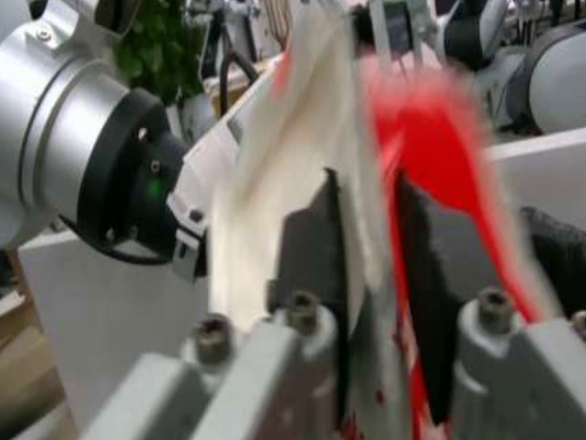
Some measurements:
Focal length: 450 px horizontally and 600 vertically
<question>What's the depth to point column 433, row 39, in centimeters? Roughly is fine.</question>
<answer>It's 211 cm away.</answer>
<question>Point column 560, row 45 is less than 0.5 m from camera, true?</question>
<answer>No</answer>
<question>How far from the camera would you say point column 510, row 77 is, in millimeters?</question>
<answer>It's about 1697 mm away.</answer>
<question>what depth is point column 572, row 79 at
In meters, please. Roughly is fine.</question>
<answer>It's roughly 0.69 m from the lens.</answer>
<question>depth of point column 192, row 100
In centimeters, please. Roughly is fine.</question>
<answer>Point column 192, row 100 sits about 353 cm away.</answer>
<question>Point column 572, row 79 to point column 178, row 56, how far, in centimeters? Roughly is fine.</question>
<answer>Straight line: 284 cm.</answer>
